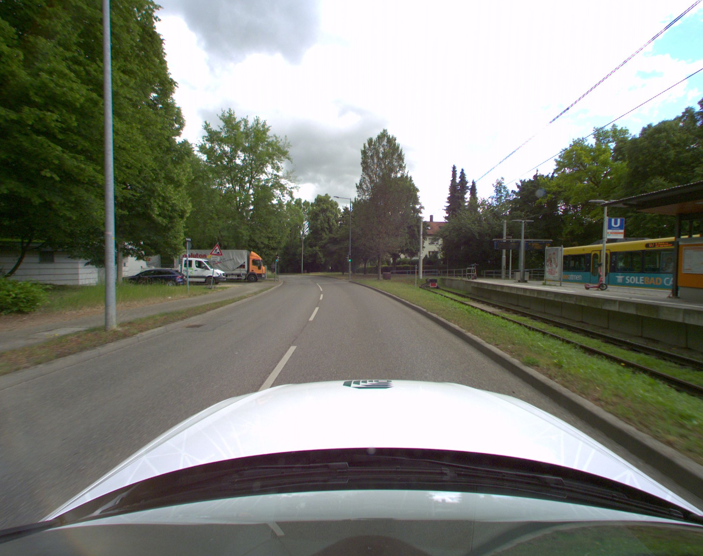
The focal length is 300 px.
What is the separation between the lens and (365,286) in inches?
959

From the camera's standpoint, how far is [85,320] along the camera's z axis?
8.43 metres

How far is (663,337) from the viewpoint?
788 centimetres

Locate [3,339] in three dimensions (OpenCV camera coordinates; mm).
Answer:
(-6953, 1196, 6302)

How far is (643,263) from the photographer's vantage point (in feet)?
48.0

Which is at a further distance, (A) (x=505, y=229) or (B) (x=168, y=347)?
(A) (x=505, y=229)

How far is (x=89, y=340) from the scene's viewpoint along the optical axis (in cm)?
622

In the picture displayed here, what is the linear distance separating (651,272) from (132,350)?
68.7 feet

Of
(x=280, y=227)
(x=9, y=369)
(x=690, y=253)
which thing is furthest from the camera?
(x=280, y=227)

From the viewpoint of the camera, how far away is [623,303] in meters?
8.37

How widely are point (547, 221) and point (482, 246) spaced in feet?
27.2

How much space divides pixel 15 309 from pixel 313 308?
8.17 metres

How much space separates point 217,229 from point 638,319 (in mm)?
31903

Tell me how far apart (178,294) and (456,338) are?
1353cm

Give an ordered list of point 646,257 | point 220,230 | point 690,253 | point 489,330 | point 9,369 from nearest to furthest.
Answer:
point 9,369 → point 489,330 → point 690,253 → point 646,257 → point 220,230

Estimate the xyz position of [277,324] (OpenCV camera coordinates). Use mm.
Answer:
(-2104, 1294, 8626)

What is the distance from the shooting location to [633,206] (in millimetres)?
10114

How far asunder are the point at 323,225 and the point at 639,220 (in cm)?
6225

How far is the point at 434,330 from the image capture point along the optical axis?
23.5 ft

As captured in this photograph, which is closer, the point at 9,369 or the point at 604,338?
the point at 9,369

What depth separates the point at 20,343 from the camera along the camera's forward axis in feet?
19.7

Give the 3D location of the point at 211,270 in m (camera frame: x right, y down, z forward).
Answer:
(-12.10, -0.68, 26.35)

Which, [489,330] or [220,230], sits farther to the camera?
[220,230]
